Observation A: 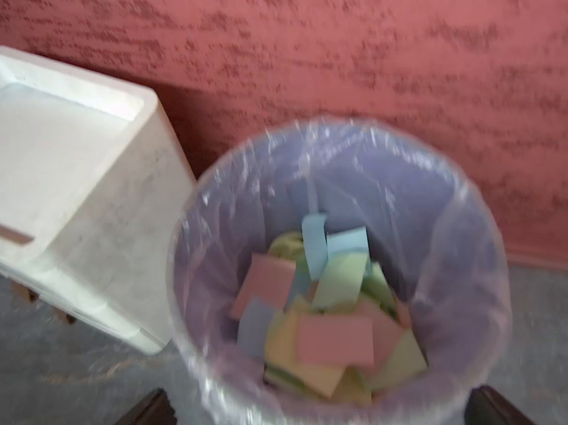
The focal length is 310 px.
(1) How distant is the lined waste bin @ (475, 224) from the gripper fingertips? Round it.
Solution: 8 inches
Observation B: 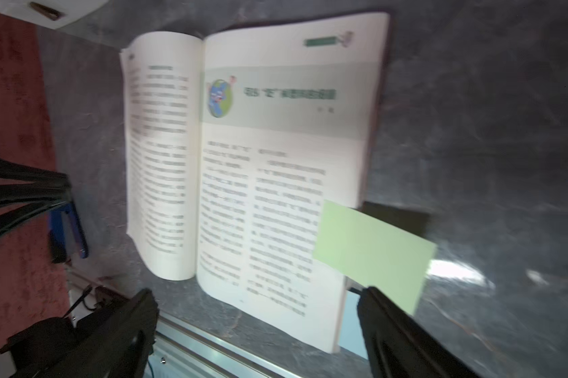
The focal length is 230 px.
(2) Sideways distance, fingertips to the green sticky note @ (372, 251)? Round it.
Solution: right: 4 inches
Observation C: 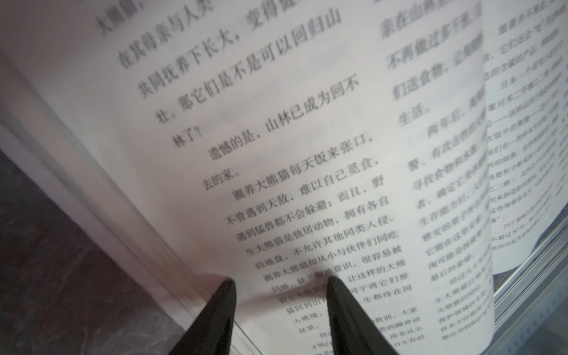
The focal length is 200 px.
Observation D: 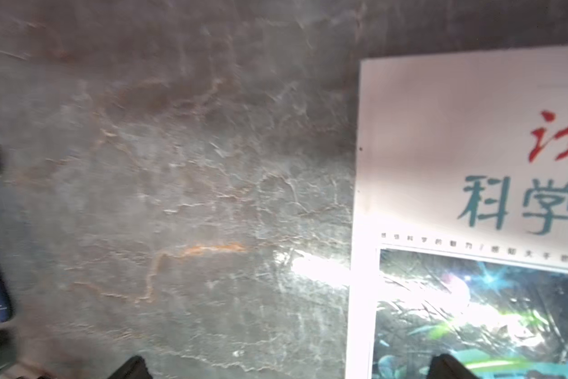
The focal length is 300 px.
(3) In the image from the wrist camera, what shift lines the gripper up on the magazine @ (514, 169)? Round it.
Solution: right: 4 inches, up: 2 inches
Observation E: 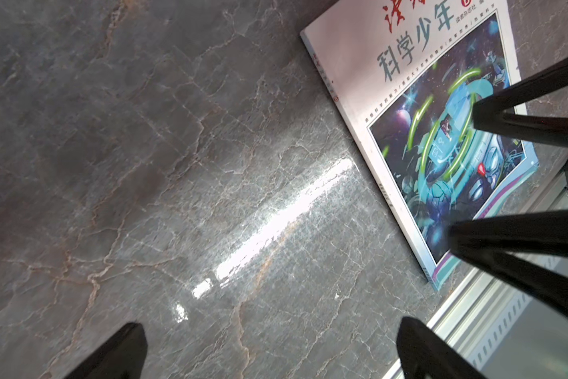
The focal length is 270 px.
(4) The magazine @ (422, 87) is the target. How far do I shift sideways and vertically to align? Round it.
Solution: right: 5 inches, up: 2 inches
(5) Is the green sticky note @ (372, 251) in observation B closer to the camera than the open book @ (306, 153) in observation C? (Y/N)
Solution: N
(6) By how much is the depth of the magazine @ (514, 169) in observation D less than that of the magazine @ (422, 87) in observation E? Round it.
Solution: 4 inches
